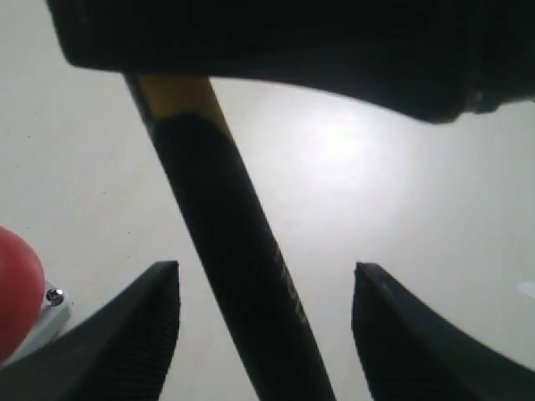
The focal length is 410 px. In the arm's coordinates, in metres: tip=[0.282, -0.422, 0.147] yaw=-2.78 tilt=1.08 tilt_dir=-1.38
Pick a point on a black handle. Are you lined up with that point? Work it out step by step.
Black handle: at (238, 251)
Going straight down, the gripper lands: below the image
Error right in the image ≈ -0.016 m
Error up in the image ≈ -0.003 m
Image right, in the arm's axes = (cos(yaw), sin(yaw)) = (cos(-2.78), sin(-2.78)) = (-0.935, -0.354)
Image up, in the arm's axes = (-sin(yaw), cos(yaw)) = (0.354, -0.935)
Move = error right · image right + error up · image up = -0.016 · (-0.935, -0.354) + (-0.003) · (0.354, -0.935) = (0.014, 0.008) m
New position = tip + move = (0.282, -0.422) + (0.014, 0.008) = (0.296, -0.414) m
Distance to move = √(0.014² + 0.008²) = 0.016 m
Lined up (within 0.02 m)? 0.016 < 0.02, so yes
